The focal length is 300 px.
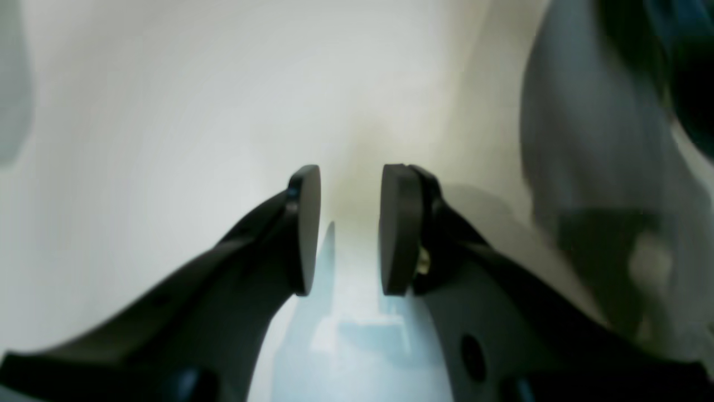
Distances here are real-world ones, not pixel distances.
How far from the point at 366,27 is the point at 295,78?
5.0 cm

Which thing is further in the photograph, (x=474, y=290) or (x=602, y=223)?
(x=602, y=223)

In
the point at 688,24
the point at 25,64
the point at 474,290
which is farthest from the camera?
the point at 25,64

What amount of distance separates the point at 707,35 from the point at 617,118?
0.05 metres

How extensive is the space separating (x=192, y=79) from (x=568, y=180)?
218 mm

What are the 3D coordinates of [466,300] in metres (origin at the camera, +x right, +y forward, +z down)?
(0.026, 0.075, 0.024)

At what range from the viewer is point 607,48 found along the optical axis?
155 millimetres

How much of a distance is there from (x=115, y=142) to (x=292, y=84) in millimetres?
116

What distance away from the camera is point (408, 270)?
0.300ft

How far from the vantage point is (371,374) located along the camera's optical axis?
0.15m

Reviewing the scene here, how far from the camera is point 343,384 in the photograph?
0.507ft

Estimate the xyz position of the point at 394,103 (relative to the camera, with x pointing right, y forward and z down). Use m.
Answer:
(0.017, 0.165, -0.055)

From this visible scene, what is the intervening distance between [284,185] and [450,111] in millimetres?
98

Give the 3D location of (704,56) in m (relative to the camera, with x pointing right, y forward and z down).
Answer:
(0.164, 0.141, -0.071)

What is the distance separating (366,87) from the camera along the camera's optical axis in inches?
6.63

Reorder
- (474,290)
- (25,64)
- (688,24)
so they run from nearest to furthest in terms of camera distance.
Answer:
(474,290) < (688,24) < (25,64)

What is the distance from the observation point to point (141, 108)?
0.18 metres

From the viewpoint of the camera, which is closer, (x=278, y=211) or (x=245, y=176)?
(x=278, y=211)

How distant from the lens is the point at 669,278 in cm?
14.0

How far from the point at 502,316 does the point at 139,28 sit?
25.2cm

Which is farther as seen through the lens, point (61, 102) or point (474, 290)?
point (61, 102)

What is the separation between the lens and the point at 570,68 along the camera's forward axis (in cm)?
15.6

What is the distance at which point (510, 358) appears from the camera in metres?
0.06
